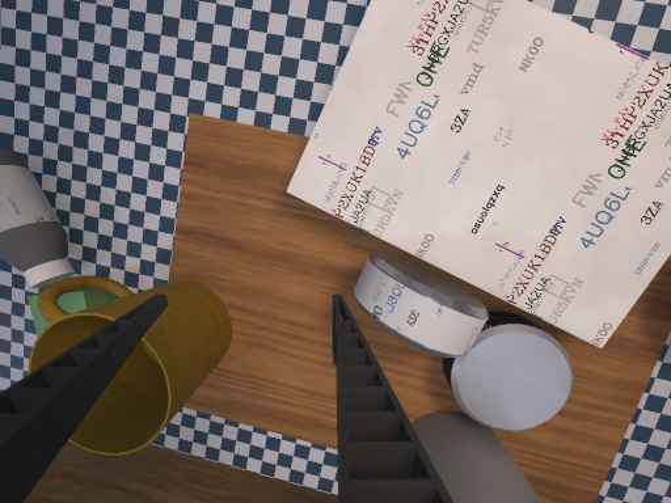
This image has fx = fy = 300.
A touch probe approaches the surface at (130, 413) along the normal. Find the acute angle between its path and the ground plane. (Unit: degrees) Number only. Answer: 2
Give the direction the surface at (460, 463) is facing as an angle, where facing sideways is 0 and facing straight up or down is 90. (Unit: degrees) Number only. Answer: 3
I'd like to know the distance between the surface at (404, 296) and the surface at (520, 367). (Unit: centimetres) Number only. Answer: 11.9
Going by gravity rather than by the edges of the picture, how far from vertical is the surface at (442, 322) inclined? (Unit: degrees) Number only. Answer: 82
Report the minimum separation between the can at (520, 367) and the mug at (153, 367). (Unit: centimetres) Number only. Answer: 18.3
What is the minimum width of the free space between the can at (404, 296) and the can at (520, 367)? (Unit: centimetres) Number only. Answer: 0.9
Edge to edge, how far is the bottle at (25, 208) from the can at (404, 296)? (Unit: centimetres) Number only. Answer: 24.5
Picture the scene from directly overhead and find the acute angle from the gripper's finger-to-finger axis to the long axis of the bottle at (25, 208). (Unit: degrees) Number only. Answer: 64
